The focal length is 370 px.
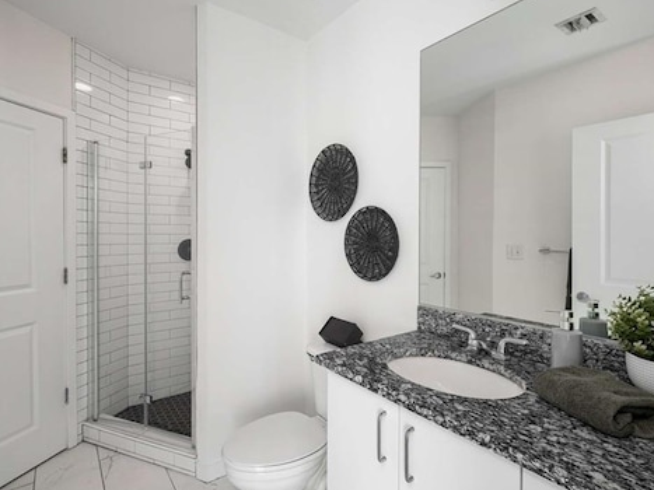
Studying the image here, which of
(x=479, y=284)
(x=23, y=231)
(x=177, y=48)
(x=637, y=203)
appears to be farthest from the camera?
(x=177, y=48)

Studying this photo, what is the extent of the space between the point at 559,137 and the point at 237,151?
1.49 metres

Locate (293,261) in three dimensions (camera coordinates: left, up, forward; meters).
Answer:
(0.22, -0.10, 2.31)

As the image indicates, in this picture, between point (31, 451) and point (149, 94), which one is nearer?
point (31, 451)

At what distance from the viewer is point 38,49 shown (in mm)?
1973

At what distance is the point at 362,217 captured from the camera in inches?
76.4

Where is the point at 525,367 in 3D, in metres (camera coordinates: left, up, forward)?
(-0.65, -0.40, 1.28)

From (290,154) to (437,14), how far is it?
3.48 ft

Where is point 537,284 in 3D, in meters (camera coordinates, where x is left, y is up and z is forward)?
(-0.74, -0.14, 1.38)

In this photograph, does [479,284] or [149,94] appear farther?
[149,94]

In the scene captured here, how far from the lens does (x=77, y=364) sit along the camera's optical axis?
2.25m

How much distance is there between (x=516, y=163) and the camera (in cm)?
144

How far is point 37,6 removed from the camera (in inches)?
73.1

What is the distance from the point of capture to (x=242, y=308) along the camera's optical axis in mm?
2076

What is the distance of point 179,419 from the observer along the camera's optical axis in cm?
240

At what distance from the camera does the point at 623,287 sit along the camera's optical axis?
1170mm

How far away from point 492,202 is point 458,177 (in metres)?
0.18

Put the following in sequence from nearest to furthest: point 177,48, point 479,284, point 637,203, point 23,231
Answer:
point 637,203 → point 479,284 → point 23,231 → point 177,48

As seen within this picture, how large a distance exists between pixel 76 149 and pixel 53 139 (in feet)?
0.48

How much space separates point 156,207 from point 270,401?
1455 millimetres

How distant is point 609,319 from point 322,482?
134 cm

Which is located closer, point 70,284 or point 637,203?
point 637,203

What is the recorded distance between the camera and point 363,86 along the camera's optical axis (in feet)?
6.38
